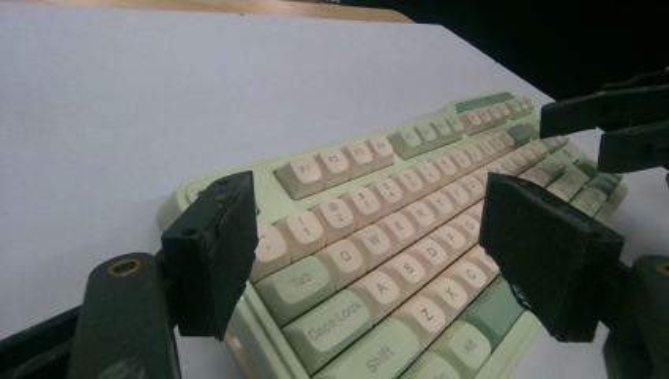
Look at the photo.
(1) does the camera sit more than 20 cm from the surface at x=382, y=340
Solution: no
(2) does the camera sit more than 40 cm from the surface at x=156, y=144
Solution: no
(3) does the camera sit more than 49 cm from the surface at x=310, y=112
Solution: no
